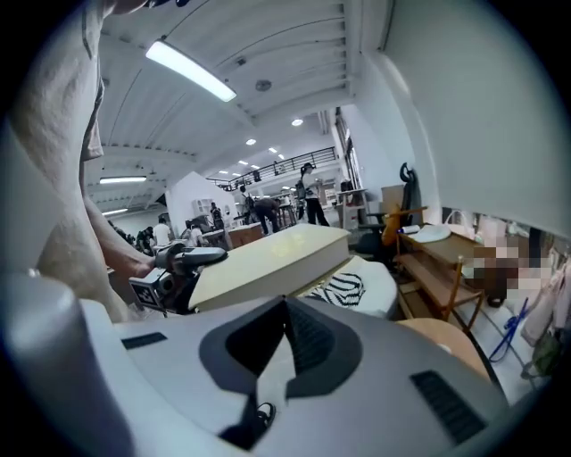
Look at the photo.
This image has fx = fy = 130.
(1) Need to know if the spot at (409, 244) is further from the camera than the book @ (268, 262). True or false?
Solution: true
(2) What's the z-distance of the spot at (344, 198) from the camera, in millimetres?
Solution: approximately 2347 millimetres
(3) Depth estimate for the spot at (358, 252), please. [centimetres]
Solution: approximately 129.2 centimetres
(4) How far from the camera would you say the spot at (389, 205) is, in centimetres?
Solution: approximately 161.0 centimetres
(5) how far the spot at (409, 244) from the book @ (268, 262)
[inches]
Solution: approximately 53.9 inches
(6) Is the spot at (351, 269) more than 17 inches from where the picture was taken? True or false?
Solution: true
